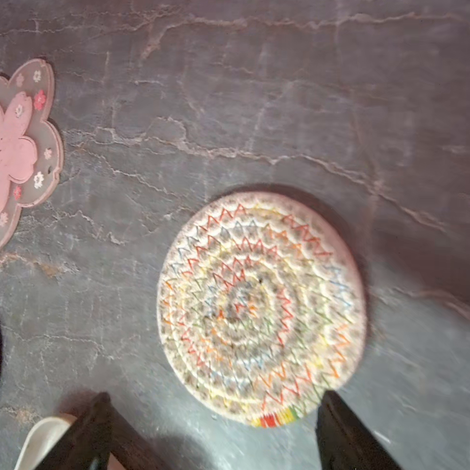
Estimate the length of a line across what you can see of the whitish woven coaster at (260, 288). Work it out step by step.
Actual span ~ 10.6 cm
Edges: (179, 377), (340, 237)
Span in the image = sqrt((340 - 179)**2 + (377 - 237)**2) = 213 px
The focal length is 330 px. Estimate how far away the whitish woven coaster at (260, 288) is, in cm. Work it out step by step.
Depth = focal length * actual span / span in the image = 330 * 10.6 / 213 = 16.4 cm
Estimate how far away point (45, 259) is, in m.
0.245
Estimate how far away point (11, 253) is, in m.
0.266
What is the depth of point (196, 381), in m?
0.171
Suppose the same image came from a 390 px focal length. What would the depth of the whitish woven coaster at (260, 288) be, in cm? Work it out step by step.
Depth = focal length * actual span / span in the image = 390 * 10.6 / 213 = 19.4 cm
